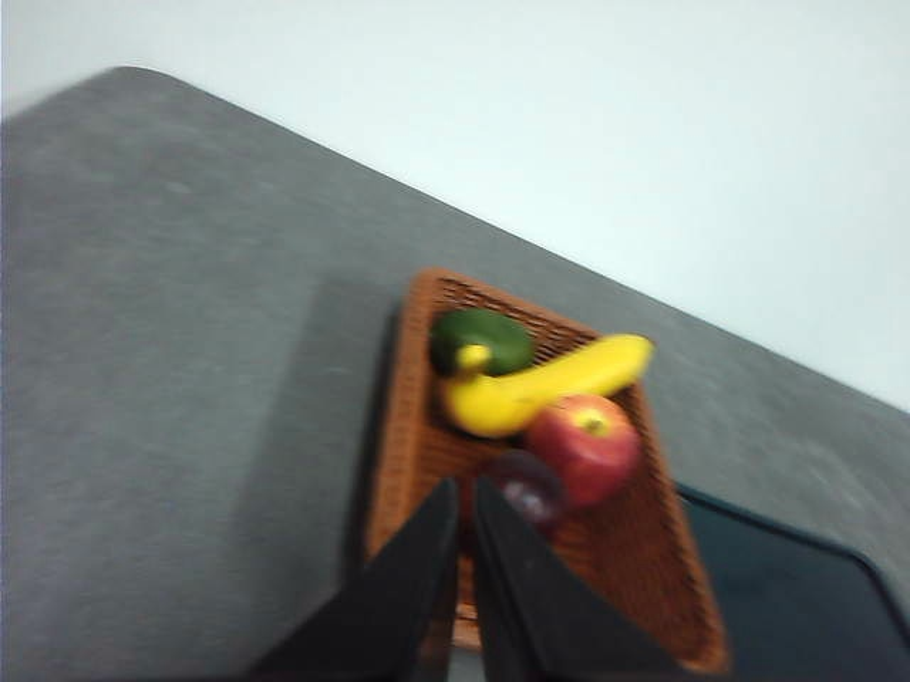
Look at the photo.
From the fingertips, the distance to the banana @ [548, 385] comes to 32.7 cm.
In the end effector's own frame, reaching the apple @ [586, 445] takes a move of 7.2 cm to the right, 12.5 cm down and 24.0 cm forward.
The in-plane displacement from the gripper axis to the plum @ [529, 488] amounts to 3.3 cm to the right and 12.2 cm down.
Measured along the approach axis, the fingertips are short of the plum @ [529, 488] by 19.0 cm.
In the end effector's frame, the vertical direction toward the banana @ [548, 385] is down.
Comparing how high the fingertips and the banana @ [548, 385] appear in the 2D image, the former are lower.
